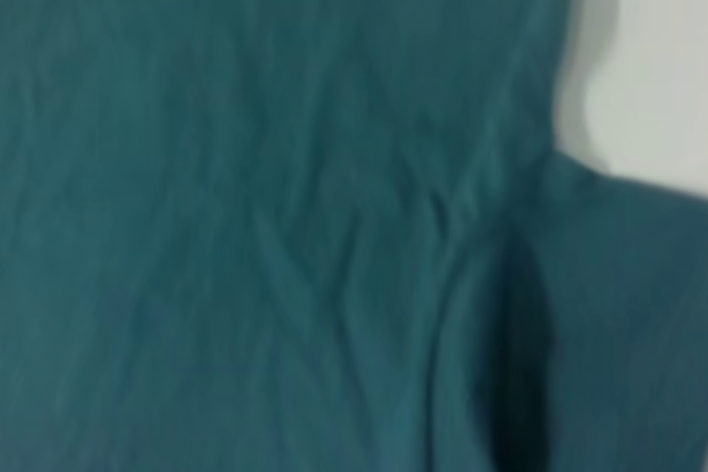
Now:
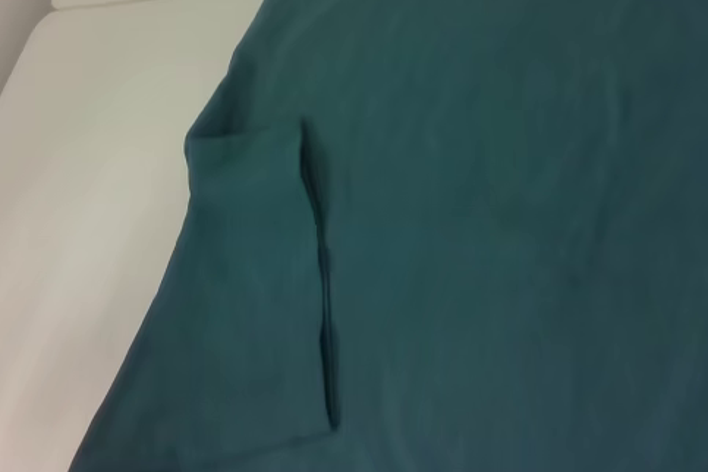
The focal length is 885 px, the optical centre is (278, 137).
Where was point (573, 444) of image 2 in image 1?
[2, 435]
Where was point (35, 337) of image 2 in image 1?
out of view
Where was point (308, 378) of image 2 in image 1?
out of view
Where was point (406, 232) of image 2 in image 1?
out of view
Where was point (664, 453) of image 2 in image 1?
[69, 420]
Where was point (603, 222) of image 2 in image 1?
[24, 224]
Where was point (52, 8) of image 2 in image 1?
out of view
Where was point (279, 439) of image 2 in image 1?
out of view
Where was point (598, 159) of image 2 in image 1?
[20, 167]
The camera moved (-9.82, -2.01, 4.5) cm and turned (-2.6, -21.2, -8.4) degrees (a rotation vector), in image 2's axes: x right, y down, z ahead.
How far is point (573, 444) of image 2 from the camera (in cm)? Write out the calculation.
Same point in image 1: (2, 435)
Lens distortion: small
With the camera's turn undone = (2, 435) rotated by (2.6, 21.2, 8.4) degrees = (303, 360)
Disparity in x = 303 - 573 = -270 px
Pixels from centre = 303 - 278 = 25 px
Depth = (focal length * move right - pixels from centre * move ahead) / disparity = (885 * (-9.82) - 25 * 4.5) / (-270) = (-8690.7 - 112.5) / (-270) = -8803.2 / (-270) = 32.6 cm
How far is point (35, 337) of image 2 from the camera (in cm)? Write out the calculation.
Same point in image 1: out of view, so can't triangulate
Depth by eye ≈ 62.1 cm
